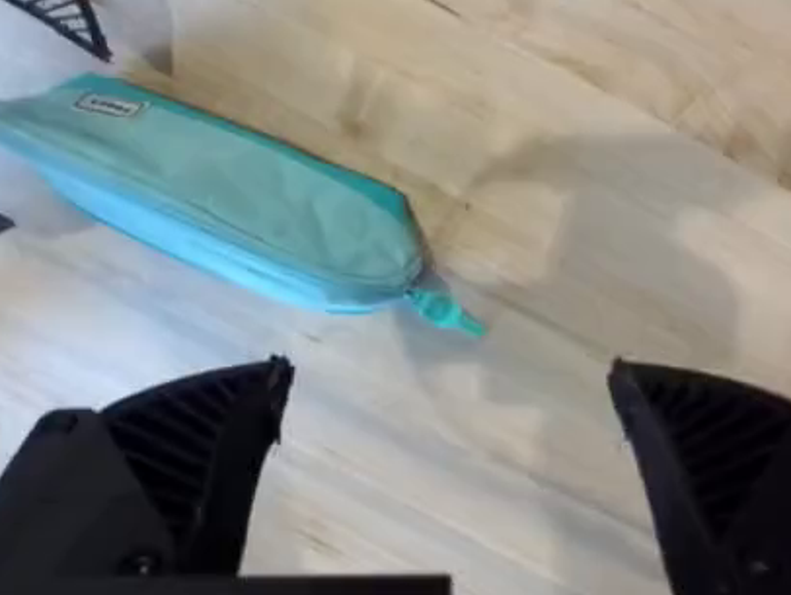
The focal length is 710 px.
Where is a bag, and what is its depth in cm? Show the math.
Position in the image: (219, 192)
Edges: (212, 272), (268, 135)
Size in pixels = sqrt((268 - 212)**2 + (272 - 135)**2) = 148 px
Real size ~ 8.0 cm
Depth = focal length * real size / size in pixels = 710 * 8.0 / 148 = 38.4 cm
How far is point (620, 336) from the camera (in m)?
0.433
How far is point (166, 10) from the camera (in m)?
0.414
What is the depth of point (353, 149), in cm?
42.2
